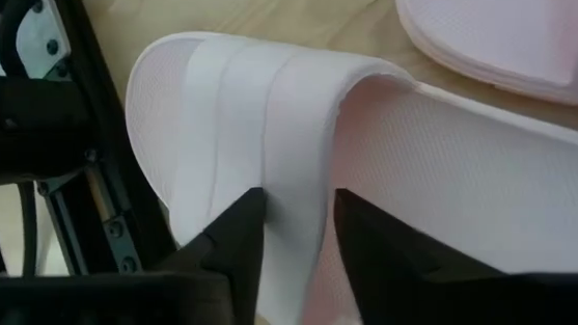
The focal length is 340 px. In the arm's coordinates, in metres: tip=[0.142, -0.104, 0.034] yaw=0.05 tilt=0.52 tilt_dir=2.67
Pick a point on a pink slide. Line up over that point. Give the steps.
Pink slide: at (496, 7)
Going straight down, the gripper lands at: (296, 199)
Error right in the image ≈ 0.058 m
Error up in the image ≈ 0.065 m
Image right, in the arm's axes = (cos(yaw), sin(yaw)) = (cos(0.05), sin(0.05)) = (0.999, 0.050)
Image up, in the arm's axes = (-sin(yaw), cos(yaw)) = (-0.050, 0.999)
Move = error right × image right + error up × image up = 0.058 × (0.999, 0.050) + 0.065 × (-0.050, 0.999) = (0.055, 0.068) m
Goal = tip + move = (0.142, -0.104) + (0.055, 0.068) = (0.197, -0.036) m
Length of the move = √(0.055² + 0.068²) = 0.087 m
Lined up already (within 0.02 m)? 0.087 ≥ 0.02, so no
